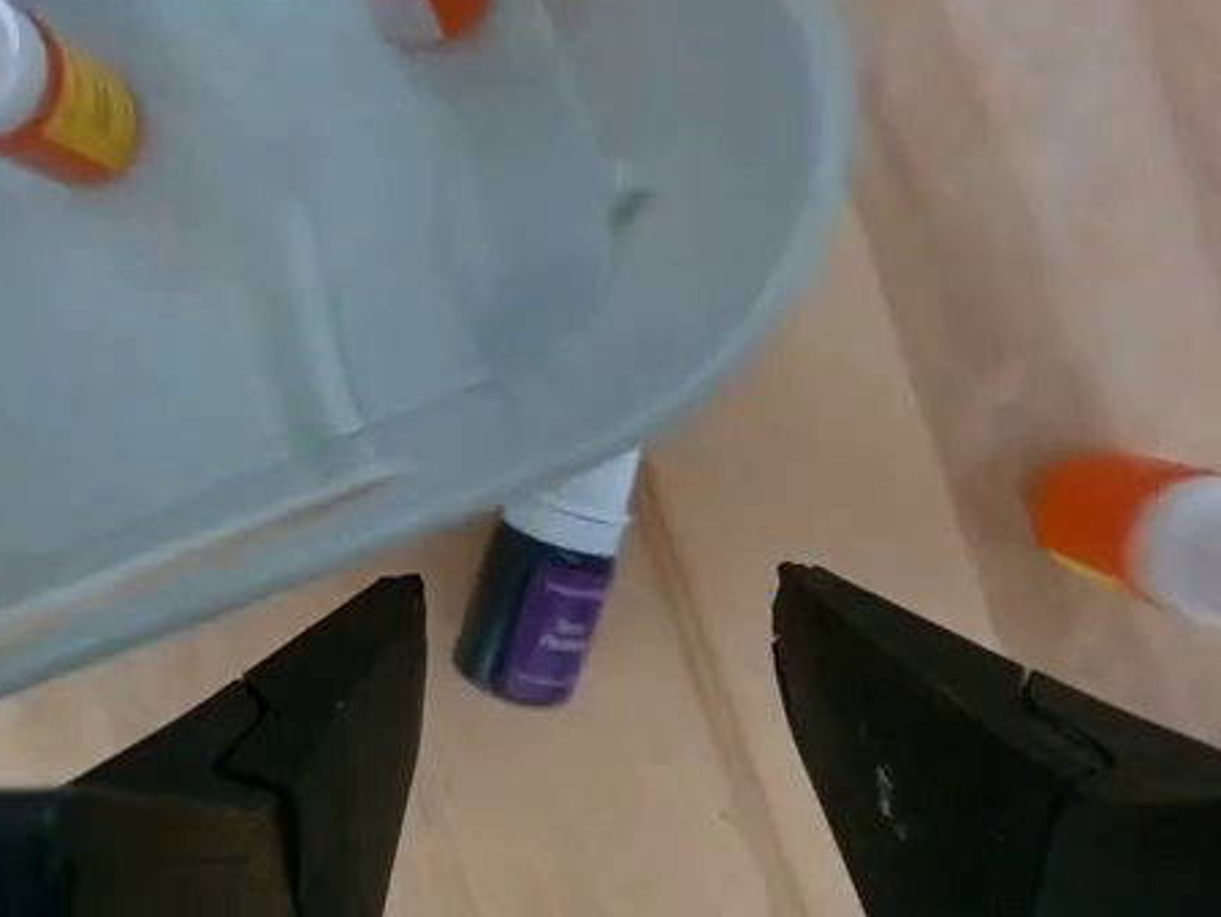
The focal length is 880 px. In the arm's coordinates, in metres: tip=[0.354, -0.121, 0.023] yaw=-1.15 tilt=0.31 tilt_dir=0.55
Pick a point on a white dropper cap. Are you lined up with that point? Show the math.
White dropper cap: pixel (573, 514)
Where the gripper would land: (587, 565)
Offset right in the picture ~ -0.002 m
Offset up in the picture ~ 0.008 m
Picture right, in the arm's axes = (cos(yaw), sin(yaw)) = (cos(-1.15), sin(-1.15)) = (0.408, -0.913)
Picture up, in the arm's axes = (-sin(yaw), cos(yaw)) = (0.913, 0.408)
Move = offset right * picture right + offset up * picture up = -0.002 * (0.408, -0.913) + 0.008 * (0.913, 0.408) = (0.006, 0.005) m
Target = tip + move = (0.354, -0.121) + (0.006, 0.005) = (0.360, -0.116) m
Distance to move = sqrt(0.006**2 + 0.005**2) = 0.008 m
Lined up (within 0.02 m)? 0.008 < 0.02, so yes
